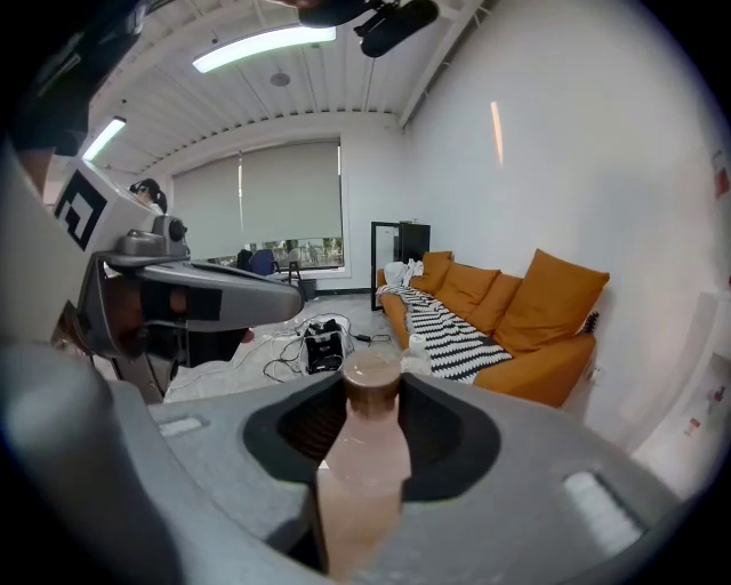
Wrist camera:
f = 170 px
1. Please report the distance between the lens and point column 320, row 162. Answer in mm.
2463 mm
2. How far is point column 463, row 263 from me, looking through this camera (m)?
1.450 m
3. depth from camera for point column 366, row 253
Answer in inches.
110.7 in
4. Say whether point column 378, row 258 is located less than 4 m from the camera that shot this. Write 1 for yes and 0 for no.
1
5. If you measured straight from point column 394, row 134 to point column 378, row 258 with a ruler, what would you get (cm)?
227.2 cm
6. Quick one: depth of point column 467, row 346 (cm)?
72.2 cm
